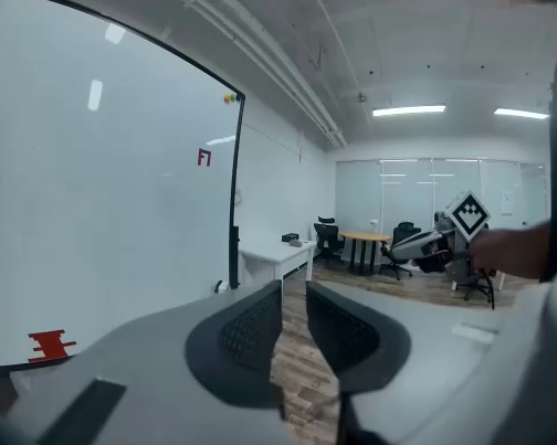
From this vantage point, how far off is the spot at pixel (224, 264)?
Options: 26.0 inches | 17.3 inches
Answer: 26.0 inches
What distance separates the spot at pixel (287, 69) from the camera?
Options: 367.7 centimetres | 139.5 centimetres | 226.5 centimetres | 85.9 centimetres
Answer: 139.5 centimetres
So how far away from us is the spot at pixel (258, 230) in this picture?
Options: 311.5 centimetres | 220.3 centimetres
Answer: 220.3 centimetres
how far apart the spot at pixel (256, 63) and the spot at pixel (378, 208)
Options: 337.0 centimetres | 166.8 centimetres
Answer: 337.0 centimetres
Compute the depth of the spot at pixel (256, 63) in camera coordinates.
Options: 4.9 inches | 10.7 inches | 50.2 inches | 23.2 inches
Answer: 50.2 inches
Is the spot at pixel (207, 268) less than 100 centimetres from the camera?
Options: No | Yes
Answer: Yes
